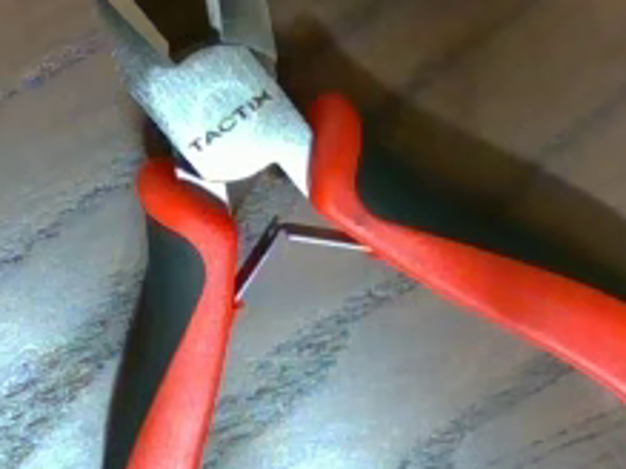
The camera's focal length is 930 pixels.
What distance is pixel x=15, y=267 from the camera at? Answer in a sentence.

Measured from the camera, pixel x=15, y=267 is 11.1 centimetres away.

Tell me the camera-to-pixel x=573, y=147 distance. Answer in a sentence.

The camera is separated from pixel x=573, y=147 by 11.8 centimetres.

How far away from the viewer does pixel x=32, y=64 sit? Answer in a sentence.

Seen from the camera, pixel x=32, y=64 lies at a depth of 10.1 centimetres.

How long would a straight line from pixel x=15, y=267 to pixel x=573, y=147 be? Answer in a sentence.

Pixel x=15, y=267 and pixel x=573, y=147 are 6.8 centimetres apart.

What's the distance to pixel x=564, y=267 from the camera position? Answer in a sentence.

The z-distance from the camera to pixel x=564, y=267 is 11.6 centimetres.

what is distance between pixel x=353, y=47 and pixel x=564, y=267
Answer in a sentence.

Going straight from pixel x=353, y=47 to pixel x=564, y=267 covers 3.5 centimetres.

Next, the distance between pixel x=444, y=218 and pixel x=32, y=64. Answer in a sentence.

As the crow flies, pixel x=444, y=218 to pixel x=32, y=64 is 4.9 centimetres.

